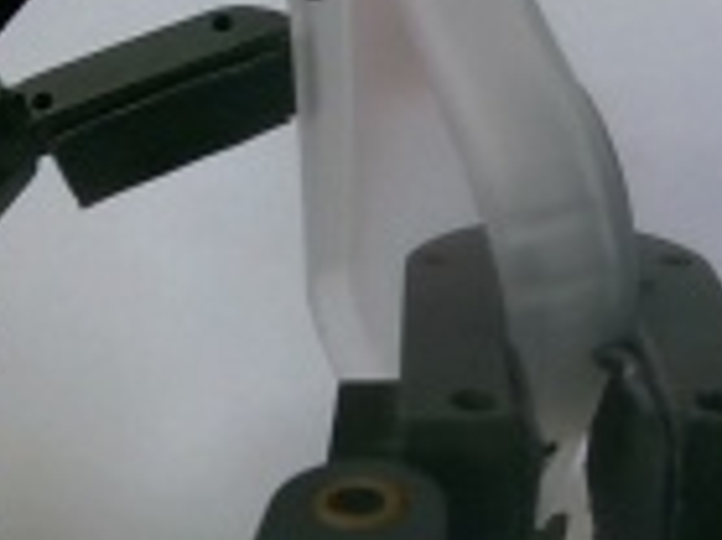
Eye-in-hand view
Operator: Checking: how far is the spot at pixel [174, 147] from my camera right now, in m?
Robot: 0.169 metres.
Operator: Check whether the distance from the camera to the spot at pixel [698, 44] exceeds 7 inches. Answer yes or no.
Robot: Yes.
